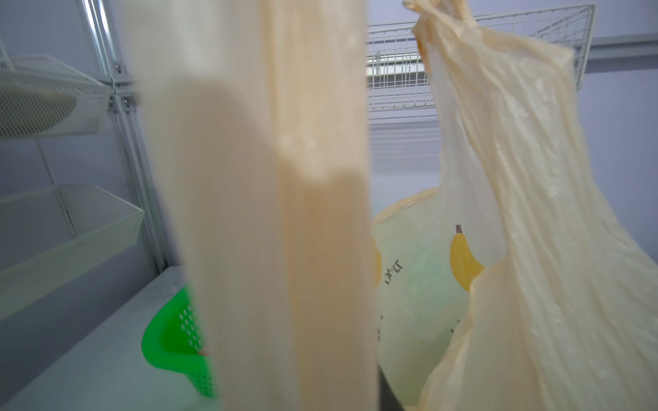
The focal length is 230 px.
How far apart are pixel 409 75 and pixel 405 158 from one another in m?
0.14

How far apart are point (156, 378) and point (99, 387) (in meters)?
0.07

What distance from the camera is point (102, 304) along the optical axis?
445 mm

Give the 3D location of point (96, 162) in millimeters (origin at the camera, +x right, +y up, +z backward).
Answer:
(-445, 67, -449)

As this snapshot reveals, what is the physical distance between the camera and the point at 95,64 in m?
0.45

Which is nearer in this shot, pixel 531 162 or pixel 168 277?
pixel 531 162

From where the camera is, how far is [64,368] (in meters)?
0.34

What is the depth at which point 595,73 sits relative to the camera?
0.41 meters

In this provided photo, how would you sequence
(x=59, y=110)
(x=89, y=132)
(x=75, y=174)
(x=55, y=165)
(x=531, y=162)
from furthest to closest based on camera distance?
(x=75, y=174), (x=55, y=165), (x=89, y=132), (x=59, y=110), (x=531, y=162)

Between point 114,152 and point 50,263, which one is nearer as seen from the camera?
point 50,263

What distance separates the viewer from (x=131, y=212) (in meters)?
0.37

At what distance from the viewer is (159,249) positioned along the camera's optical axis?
0.57 metres

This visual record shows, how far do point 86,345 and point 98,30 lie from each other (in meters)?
0.53

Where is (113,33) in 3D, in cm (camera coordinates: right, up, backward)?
(-42.1, 30.9, -45.9)

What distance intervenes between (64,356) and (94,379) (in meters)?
0.09

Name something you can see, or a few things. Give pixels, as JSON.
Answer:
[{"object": "handle strip", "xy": [266, 213]}]

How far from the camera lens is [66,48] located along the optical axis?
406 millimetres

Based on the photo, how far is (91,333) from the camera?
0.39 metres
